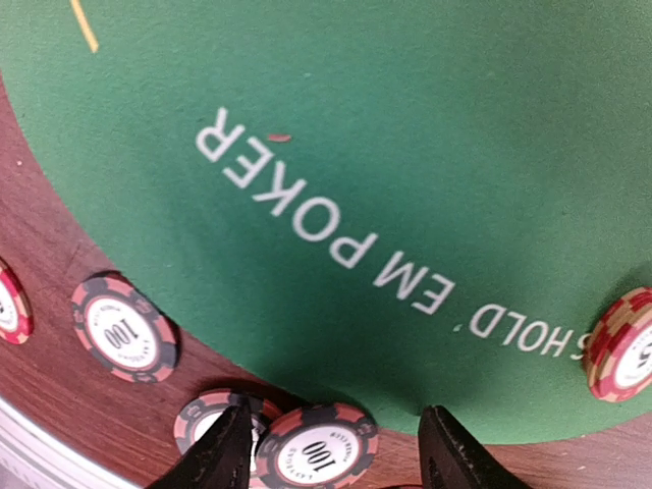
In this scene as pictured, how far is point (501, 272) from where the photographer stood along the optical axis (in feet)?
0.264

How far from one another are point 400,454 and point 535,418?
0.169 ft

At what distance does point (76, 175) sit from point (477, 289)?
0.360 ft

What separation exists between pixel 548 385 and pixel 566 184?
6.8 centimetres

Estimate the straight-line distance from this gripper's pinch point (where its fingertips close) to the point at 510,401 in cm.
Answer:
5.8

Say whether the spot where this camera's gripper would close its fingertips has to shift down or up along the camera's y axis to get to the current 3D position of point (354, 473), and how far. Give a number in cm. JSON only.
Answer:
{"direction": "down", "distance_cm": 2.5}

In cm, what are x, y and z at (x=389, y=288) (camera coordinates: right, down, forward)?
(1.4, 1.1, 8.2)

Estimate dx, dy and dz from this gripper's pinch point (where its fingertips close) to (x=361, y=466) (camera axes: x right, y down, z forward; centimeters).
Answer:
(0.8, 2.1, 0.8)

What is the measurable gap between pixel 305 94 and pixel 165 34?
0.037 metres

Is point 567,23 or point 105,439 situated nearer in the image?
point 567,23

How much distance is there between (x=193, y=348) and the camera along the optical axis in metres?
0.094

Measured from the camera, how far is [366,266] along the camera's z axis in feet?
0.264

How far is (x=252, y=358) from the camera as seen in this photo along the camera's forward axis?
91 mm

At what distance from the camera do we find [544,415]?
9.9 cm

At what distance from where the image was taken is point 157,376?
0.095 meters

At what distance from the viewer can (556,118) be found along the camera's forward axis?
0.067 meters

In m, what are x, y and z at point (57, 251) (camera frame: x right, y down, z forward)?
(-0.085, 0.003, 0.085)

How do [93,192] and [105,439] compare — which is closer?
[93,192]

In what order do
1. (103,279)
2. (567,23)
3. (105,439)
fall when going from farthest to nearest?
(105,439) > (103,279) > (567,23)

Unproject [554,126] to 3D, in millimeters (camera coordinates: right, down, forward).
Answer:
(53, -27, 67)

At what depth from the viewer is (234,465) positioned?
0.080 metres

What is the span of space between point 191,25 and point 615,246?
125 millimetres

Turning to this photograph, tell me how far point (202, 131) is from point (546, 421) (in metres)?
0.146

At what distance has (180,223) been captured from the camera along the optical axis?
78 mm

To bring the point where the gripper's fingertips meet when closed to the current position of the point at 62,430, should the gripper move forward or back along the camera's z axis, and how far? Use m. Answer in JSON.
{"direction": "forward", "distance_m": 0.027}

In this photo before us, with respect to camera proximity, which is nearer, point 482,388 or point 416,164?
point 416,164

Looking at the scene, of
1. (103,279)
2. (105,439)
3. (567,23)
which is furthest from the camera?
(105,439)
